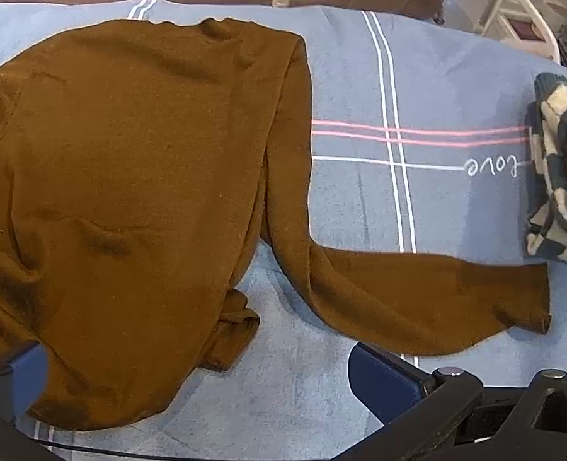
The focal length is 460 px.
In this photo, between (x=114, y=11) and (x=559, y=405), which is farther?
(x=114, y=11)

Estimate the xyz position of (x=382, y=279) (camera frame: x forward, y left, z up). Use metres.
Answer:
(0.423, -0.091, -0.044)

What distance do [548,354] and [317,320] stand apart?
0.795 feet

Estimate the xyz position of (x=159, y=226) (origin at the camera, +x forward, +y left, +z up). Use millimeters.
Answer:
(424, 115, 4)

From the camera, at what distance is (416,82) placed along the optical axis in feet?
1.766

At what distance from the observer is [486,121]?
51.8 cm

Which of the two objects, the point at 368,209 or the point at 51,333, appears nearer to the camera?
the point at 51,333

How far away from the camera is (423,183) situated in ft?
1.585

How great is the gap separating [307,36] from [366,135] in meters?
0.158

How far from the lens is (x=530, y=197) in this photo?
47.4 centimetres

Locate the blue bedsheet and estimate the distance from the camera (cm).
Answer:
(382, 82), 53.2 cm

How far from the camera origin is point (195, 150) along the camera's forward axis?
1.512ft

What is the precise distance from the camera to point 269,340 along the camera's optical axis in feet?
1.301

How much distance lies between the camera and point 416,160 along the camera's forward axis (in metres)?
0.494

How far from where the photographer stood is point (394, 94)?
52.7 cm

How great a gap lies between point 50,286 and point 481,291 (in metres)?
0.405

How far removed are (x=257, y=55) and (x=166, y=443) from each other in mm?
406

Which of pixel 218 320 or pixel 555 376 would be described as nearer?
pixel 555 376
